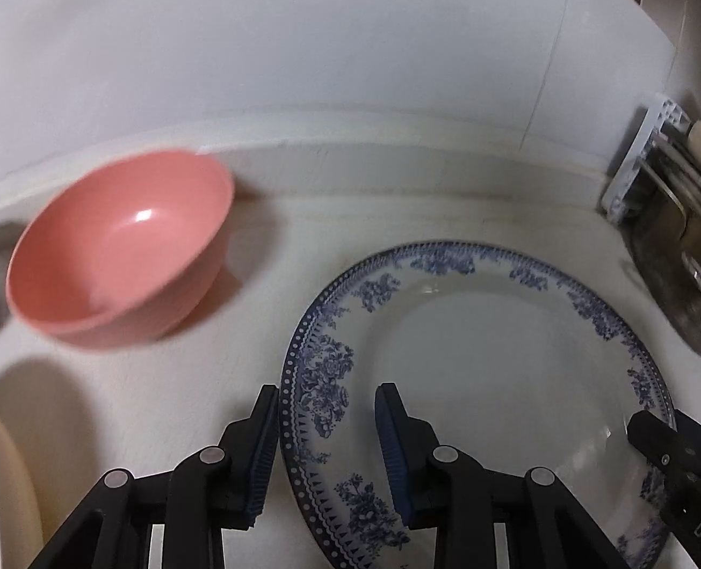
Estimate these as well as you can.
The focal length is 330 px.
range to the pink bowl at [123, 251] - 154 mm
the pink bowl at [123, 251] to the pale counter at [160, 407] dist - 93 mm
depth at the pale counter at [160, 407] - 118 mm
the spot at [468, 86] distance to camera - 187 mm
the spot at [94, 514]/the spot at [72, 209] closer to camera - the spot at [94, 514]
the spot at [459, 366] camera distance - 135 mm
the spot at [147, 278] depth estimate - 150 mm
